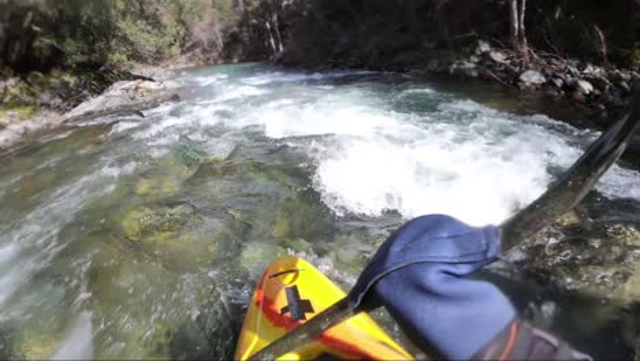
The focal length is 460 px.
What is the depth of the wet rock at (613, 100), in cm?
658.2
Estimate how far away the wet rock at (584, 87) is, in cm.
710.5
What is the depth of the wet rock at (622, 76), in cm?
701.6
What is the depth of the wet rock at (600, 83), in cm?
706.6
